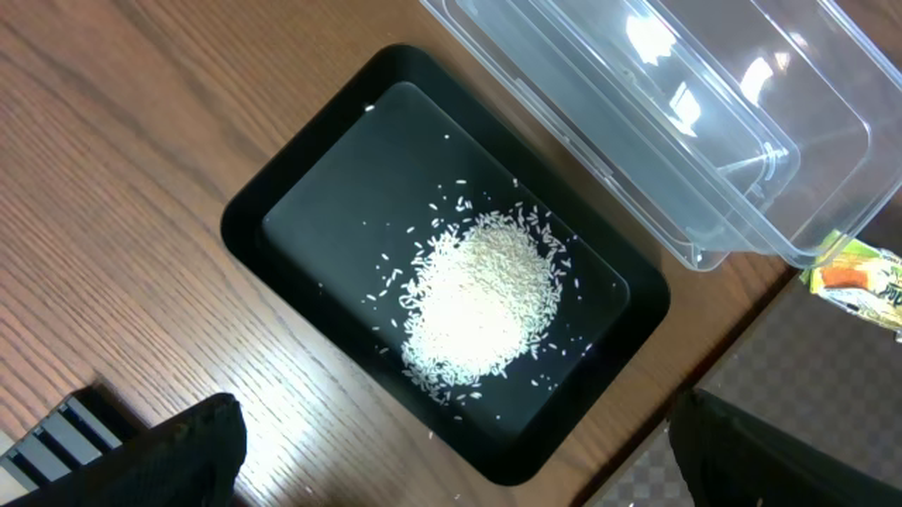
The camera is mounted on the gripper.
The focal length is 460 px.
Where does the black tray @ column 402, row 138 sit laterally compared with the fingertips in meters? left: 0.039 m
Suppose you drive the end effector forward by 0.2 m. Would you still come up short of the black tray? yep
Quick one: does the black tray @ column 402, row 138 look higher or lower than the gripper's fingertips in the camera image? higher
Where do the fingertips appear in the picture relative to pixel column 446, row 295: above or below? below
